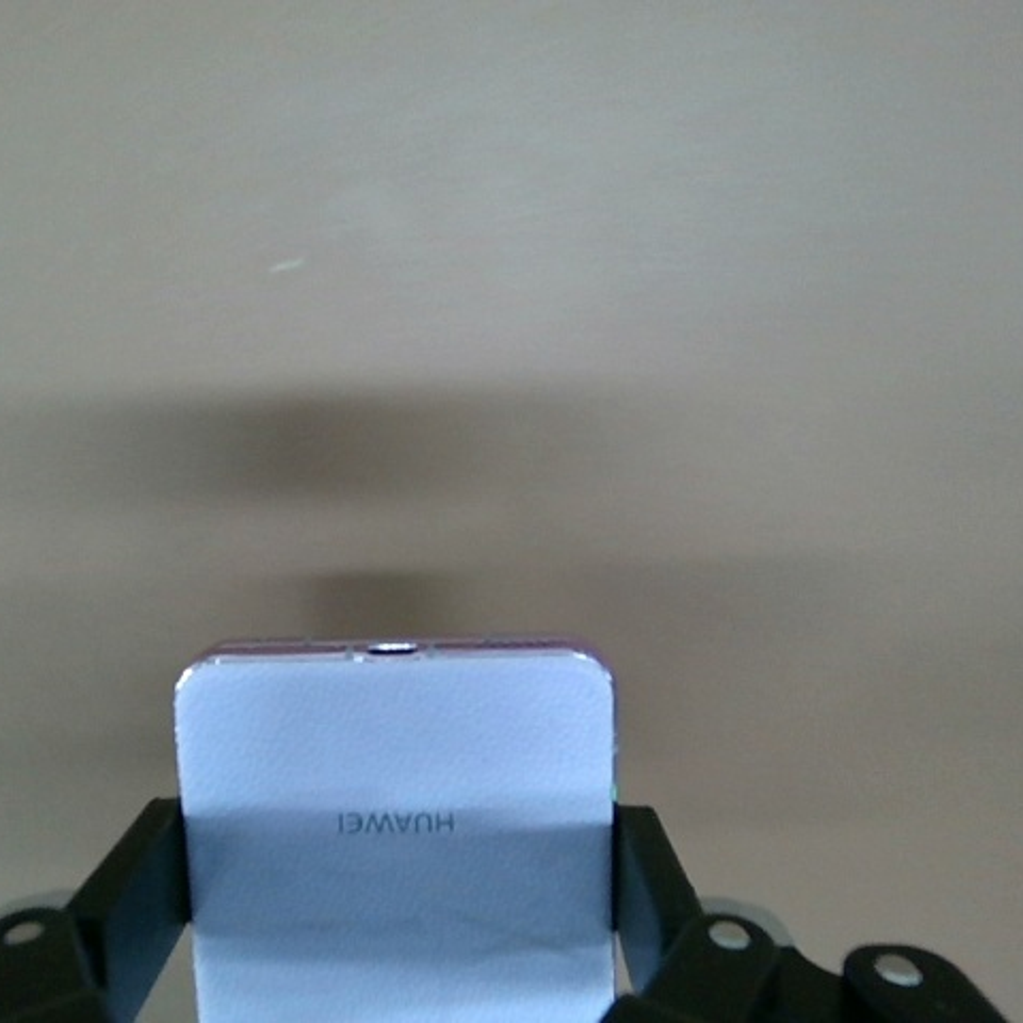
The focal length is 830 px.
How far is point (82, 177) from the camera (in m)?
0.21
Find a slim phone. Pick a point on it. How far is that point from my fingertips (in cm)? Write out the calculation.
Where the fingertips would meet: pixel (402, 833), depth ≈ 16.4 cm
Slim phone: pixel (397, 800), depth ≈ 13.3 cm
Ahead = object depth − fingertip depth = 13.3 − 16.4 = -3.1 cm
Right of the fingertips ≈ 0.1 cm
Down from the fingertips ≈ -1.7 cm
Total distance = √(ahead² + right² + down²) = √((-3.1)² + 0.1² + (-1.7)²) = 3.5 cm
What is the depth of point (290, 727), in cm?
13.2
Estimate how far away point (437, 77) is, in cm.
20.5
